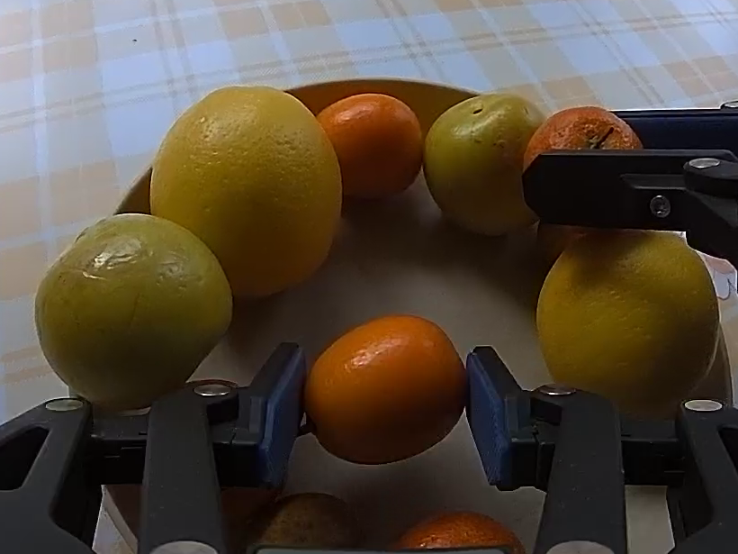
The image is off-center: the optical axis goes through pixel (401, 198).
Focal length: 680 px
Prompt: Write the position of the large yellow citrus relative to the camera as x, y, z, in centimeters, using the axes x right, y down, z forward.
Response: (-3.5, -0.4, 17.0)

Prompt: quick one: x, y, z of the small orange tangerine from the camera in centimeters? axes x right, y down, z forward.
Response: (0.1, 3.8, 13.2)

